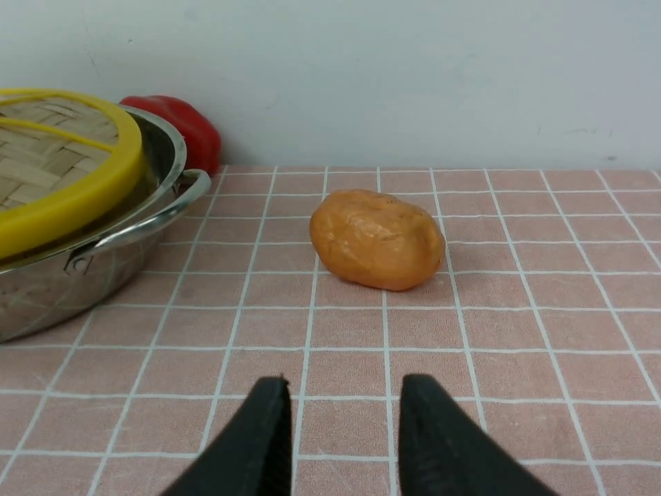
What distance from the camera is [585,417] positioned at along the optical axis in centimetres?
32.8

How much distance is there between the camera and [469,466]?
0.270ft

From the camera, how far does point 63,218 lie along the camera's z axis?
1.198 ft

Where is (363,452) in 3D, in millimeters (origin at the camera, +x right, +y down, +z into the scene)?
(17, 103, 313)

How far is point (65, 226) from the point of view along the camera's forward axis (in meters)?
0.367

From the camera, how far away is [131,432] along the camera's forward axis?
32.8 cm

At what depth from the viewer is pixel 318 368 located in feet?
1.195

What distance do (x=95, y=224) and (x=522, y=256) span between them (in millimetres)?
293

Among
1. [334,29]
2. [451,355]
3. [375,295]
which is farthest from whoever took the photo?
[334,29]

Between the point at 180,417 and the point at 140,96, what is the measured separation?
36.1cm

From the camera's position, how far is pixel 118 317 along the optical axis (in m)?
0.409

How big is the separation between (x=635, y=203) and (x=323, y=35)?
29.7 cm

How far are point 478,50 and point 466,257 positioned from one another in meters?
0.198

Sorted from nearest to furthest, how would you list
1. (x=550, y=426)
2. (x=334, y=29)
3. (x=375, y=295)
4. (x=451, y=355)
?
(x=550, y=426), (x=451, y=355), (x=375, y=295), (x=334, y=29)

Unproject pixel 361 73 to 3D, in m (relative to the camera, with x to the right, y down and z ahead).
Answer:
(0.028, -0.156, 0.564)

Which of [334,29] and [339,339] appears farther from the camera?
[334,29]

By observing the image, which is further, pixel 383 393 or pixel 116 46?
pixel 116 46

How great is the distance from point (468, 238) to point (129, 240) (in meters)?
0.251

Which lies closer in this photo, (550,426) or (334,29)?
(550,426)

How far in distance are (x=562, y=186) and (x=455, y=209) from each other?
0.103m

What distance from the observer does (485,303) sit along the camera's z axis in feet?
1.347

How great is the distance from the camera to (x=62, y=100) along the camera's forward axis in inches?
18.49

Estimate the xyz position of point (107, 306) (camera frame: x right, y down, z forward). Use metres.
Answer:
(-0.150, 0.039, 0.418)
